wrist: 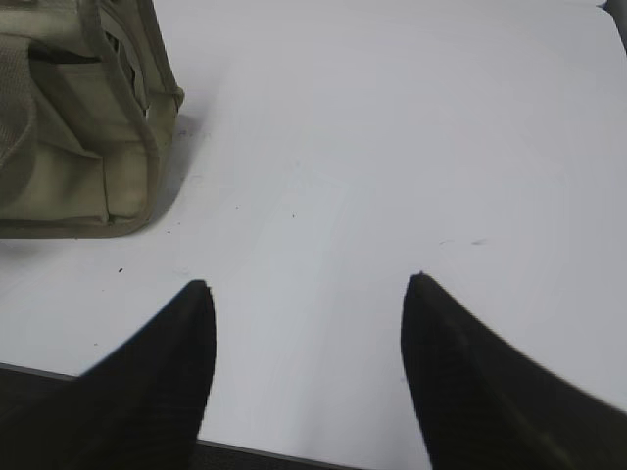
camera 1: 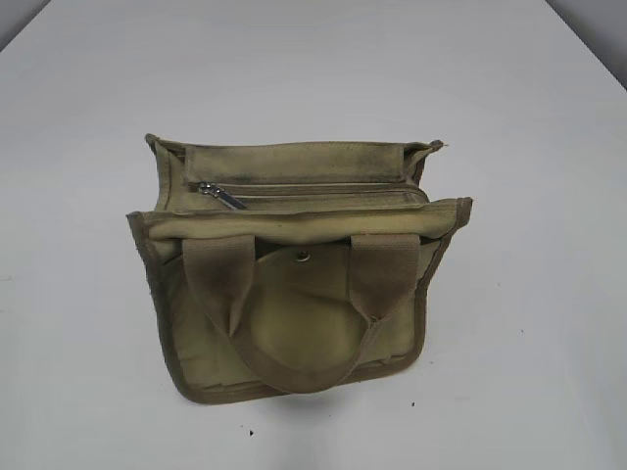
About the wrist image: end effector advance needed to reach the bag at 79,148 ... 23.0 centimeters
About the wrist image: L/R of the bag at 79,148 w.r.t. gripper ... Left
